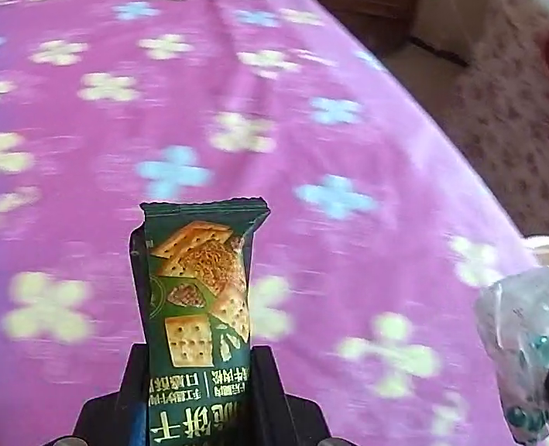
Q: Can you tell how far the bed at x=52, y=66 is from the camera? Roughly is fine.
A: 30 centimetres
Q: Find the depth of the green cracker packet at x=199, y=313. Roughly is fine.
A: 11 centimetres
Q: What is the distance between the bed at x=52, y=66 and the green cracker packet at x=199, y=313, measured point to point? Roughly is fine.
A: 27 centimetres
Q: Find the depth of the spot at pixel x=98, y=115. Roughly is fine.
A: 27 centimetres
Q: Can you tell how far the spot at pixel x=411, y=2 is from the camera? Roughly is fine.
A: 139 centimetres
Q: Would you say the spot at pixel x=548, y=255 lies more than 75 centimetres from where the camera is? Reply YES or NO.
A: NO
